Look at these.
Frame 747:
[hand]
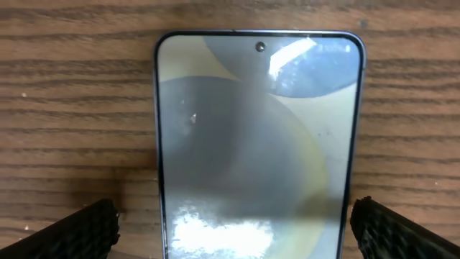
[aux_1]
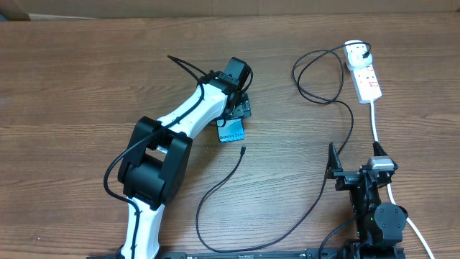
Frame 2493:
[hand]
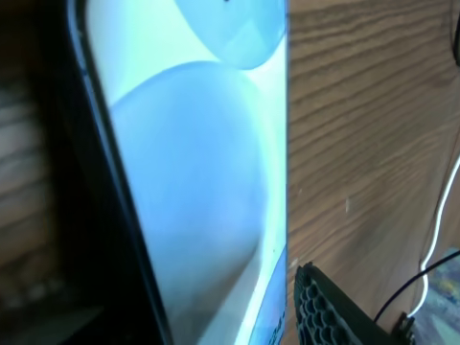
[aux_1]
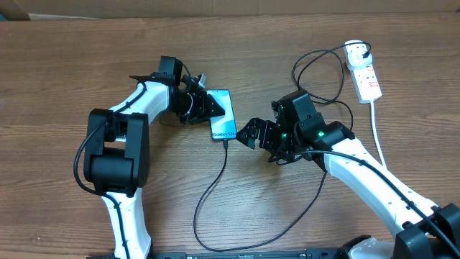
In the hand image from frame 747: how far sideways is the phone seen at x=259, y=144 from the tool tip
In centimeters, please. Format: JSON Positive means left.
{"left_cm": -1.2}
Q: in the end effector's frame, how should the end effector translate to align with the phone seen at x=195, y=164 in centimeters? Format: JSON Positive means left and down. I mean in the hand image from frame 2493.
{"left_cm": 0.5, "down_cm": -4.3}
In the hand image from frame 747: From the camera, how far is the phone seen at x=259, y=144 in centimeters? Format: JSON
{"answer_cm": 8.9}
